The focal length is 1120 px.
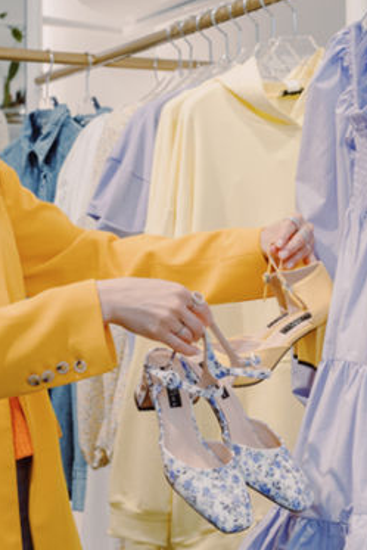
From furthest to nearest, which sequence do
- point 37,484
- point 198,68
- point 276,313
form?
point 198,68 → point 276,313 → point 37,484

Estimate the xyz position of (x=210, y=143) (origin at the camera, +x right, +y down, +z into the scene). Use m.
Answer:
(0.05, -0.24, 2.03)

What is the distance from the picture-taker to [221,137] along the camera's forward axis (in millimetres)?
2031

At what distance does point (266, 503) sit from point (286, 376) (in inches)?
8.5

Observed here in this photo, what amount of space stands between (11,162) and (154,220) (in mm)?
963

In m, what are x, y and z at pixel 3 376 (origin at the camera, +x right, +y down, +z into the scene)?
(-0.21, 0.12, 1.35)

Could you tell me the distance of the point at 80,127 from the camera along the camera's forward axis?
2.83 metres

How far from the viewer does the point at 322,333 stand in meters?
1.76

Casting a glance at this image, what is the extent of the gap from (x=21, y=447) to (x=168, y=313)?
0.36 meters

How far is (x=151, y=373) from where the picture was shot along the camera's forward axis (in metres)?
1.45

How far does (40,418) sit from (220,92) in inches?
29.4

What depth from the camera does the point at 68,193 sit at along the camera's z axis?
8.75 feet

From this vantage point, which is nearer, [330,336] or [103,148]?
[330,336]

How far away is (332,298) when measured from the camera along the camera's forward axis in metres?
1.61

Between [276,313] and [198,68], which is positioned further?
[198,68]

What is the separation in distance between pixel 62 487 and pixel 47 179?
1353mm

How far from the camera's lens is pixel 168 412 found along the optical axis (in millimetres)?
1491

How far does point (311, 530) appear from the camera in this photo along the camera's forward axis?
1.54 m

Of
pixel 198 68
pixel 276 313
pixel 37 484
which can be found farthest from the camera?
pixel 198 68

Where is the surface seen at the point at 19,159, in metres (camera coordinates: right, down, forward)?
(-0.43, -0.30, 2.93)

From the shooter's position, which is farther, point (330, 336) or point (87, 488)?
point (87, 488)

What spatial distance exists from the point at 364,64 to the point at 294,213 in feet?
1.21

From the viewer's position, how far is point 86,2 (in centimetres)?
305
